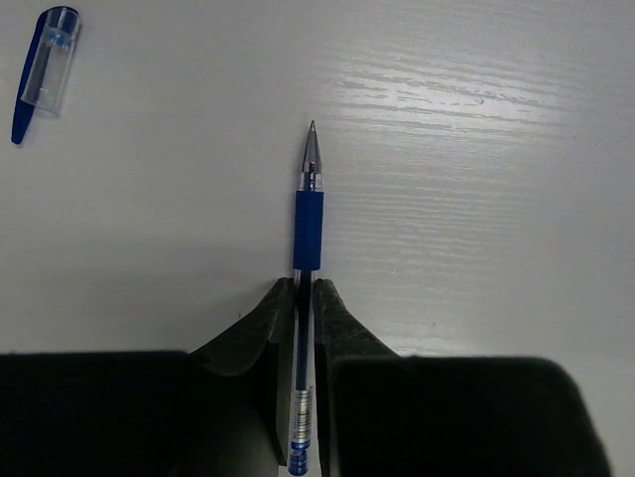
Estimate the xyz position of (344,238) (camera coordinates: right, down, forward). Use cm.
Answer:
(0.9, -0.2, 15.0)

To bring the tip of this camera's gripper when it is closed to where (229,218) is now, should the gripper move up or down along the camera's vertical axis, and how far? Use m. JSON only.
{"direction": "up", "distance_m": 0.026}

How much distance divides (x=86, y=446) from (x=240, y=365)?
4.1 centimetres

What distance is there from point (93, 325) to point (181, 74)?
0.101 m

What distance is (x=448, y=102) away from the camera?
0.482 feet

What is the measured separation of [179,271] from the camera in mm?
148

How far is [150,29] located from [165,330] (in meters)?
0.112

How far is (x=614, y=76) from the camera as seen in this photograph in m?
0.149

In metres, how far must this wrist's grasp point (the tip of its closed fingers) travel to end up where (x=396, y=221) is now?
0.043

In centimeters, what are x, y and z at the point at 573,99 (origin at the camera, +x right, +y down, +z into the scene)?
(9.8, -5.6, 14.9)

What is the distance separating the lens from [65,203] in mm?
144

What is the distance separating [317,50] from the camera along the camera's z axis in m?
0.143

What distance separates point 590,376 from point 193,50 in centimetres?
20.4

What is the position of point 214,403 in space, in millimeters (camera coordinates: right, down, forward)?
(-12, 19, 46)

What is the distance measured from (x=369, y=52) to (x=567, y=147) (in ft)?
0.281

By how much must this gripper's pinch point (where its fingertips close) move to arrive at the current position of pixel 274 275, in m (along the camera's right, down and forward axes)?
(-0.012, -0.004, 0.000)

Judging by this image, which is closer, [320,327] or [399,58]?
[320,327]

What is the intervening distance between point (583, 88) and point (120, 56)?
17.5 cm

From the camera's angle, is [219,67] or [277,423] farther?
[219,67]

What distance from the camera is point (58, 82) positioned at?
5.49 inches

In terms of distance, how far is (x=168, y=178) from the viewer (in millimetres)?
145

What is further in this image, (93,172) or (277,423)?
(93,172)

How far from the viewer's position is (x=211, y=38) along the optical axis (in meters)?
0.141

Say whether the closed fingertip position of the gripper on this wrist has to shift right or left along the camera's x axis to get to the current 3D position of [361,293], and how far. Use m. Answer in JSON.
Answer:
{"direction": "right", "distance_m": 0.022}

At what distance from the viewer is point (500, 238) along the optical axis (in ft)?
0.502
